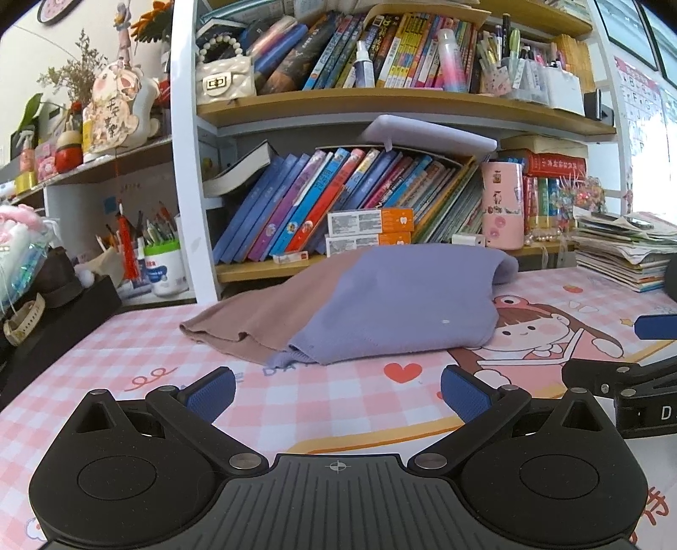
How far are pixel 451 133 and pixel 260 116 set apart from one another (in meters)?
0.342

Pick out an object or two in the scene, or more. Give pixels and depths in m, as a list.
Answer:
- tan garment (262, 313): 0.367 m
- lavender sweater (393, 305): 0.355 m

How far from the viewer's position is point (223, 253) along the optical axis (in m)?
0.566

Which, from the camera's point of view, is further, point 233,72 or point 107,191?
point 107,191

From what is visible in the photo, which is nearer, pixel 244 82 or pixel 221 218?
pixel 244 82

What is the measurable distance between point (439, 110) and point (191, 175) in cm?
47.3

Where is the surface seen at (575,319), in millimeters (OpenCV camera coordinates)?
(302, 34, 320)

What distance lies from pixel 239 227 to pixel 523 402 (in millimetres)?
559

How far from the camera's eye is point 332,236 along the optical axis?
51.9 centimetres

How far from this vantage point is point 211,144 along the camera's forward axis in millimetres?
591

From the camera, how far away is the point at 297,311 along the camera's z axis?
1.213ft

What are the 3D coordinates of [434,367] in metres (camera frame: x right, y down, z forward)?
(0.087, 0.068, 0.275)

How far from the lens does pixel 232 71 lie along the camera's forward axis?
408mm

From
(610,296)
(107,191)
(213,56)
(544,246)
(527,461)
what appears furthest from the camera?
(107,191)

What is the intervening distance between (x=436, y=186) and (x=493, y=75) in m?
0.278

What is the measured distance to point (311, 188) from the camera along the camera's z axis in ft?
1.801

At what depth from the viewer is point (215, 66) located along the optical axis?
0.404m

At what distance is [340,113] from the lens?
21.19 inches
